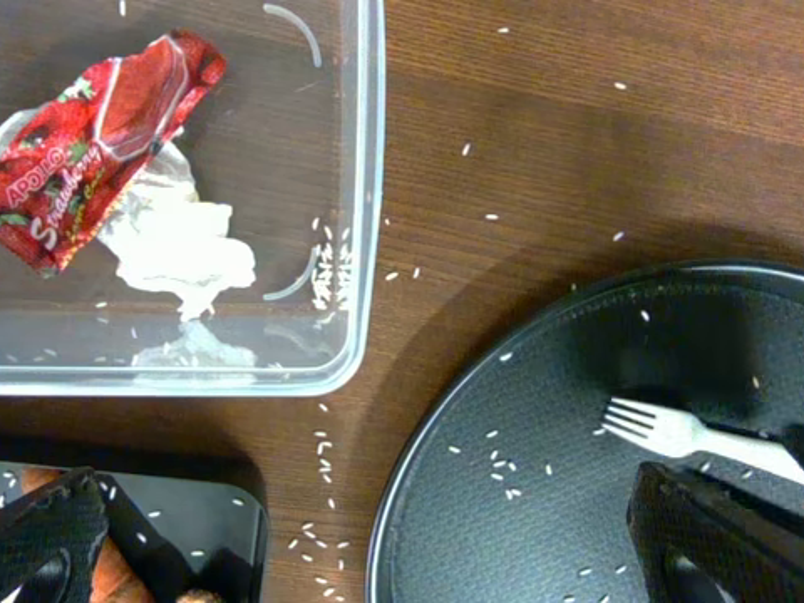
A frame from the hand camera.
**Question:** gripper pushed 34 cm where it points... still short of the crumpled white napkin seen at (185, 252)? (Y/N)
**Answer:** N

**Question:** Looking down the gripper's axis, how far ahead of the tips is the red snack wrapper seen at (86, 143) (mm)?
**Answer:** 176 mm

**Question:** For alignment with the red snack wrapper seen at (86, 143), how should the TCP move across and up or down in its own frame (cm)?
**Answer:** 12.6 cm to the left, 3.0 cm up

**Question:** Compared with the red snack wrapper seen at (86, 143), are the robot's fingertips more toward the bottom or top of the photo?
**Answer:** Bottom

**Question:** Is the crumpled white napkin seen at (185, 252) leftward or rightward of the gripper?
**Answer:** Left

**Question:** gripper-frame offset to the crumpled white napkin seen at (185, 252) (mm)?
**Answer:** 89 mm to the left, 20 mm down, 173 mm forward

